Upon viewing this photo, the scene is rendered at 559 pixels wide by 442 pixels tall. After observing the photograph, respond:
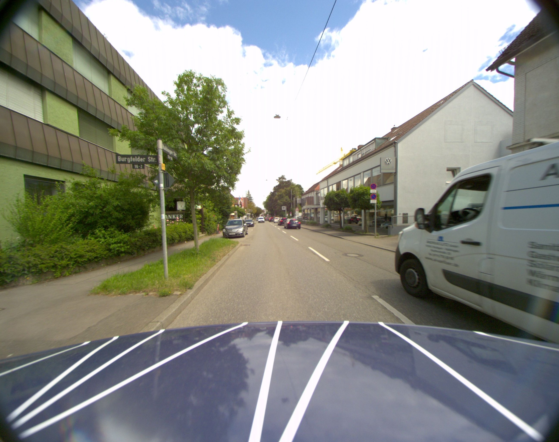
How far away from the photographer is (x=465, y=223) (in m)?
2.68

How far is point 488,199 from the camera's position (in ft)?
7.91

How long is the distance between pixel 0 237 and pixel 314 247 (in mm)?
11091

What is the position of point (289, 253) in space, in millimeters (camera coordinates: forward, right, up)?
(8834, 385, -1344)

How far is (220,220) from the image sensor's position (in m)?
24.2

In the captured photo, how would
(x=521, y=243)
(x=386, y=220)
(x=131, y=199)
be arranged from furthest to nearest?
(x=386, y=220) → (x=131, y=199) → (x=521, y=243)

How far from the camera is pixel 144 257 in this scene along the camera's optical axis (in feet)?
27.8

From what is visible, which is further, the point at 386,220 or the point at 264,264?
the point at 386,220

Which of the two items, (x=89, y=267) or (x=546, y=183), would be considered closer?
(x=546, y=183)

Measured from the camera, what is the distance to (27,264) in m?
4.50

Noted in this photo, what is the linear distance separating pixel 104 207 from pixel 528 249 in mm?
9850

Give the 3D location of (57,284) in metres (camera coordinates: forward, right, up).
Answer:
(4.99, -5.68, -1.57)

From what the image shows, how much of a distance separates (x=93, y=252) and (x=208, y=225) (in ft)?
42.7

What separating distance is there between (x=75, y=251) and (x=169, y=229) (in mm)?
5802

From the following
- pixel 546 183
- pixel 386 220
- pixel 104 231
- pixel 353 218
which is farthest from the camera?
pixel 353 218

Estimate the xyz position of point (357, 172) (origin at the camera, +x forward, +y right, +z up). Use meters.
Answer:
(21.71, 8.55, 5.62)

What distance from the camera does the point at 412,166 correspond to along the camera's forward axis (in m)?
15.3

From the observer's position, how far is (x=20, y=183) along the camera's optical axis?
6399 mm

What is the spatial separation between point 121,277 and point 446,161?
21155 millimetres

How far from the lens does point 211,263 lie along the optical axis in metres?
6.77

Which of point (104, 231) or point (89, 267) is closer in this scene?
point (89, 267)

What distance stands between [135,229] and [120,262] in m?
1.69

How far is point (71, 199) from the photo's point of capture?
6447 mm
